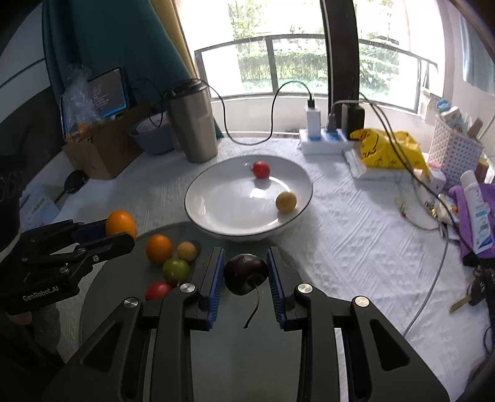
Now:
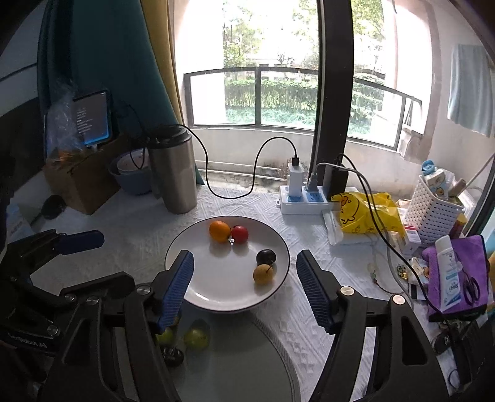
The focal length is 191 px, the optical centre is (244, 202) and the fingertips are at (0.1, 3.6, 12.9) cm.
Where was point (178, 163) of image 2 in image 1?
[196, 110]
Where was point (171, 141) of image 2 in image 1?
[187, 91]
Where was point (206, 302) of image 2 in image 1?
[227, 229]
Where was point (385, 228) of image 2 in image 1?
[409, 162]
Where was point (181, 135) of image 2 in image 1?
[196, 86]
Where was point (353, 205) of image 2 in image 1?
[372, 138]
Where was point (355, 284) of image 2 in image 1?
[383, 216]
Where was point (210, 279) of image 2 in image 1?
[231, 210]
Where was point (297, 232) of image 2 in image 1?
[320, 168]
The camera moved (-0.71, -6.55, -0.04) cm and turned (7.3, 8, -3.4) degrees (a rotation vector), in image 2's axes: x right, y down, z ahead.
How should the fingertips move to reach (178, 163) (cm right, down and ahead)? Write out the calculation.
In image 1: (196, 110)
Lens distortion: too large to triangulate
Estimated depth ≈ 32.1 cm
Right of the camera ≈ -11.7 cm
Down from the camera ≈ -7.0 cm
From the fingertips = (right, down, depth) − fingertips = (-11.7, -7.0, 32.1) − (0.1, 3.6, 12.9) = (-11.8, -10.6, 19.2) cm
Between the fingers? no
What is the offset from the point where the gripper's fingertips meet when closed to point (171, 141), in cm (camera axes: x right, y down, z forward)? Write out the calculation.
In image 1: (187, 91)
Lens distortion: too large to triangulate
Estimated depth ≈ 29.9 cm
Right of the camera ≈ -12.5 cm
Down from the camera ≈ -10.4 cm
From the fingertips = (right, down, depth) − fingertips = (-12.5, -10.4, 29.9) − (0.1, 3.6, 12.9) = (-12.6, -14.0, 17.0) cm
Between the fingers? no
